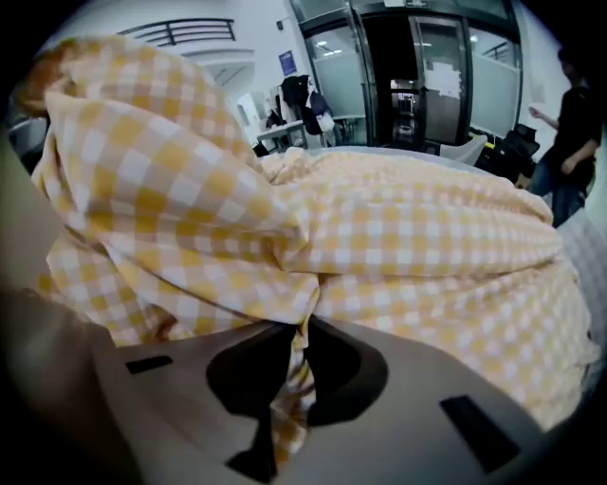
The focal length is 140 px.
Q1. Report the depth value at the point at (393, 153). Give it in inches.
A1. 10.6 in.

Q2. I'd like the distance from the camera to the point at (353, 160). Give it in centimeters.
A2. 26.4 cm.

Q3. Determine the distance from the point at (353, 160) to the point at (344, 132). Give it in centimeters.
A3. 311.7 cm.

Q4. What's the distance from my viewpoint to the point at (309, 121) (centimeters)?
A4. 190.4 cm.

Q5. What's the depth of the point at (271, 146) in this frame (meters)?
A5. 2.282 m.

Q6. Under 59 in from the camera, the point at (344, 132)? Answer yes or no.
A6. No.

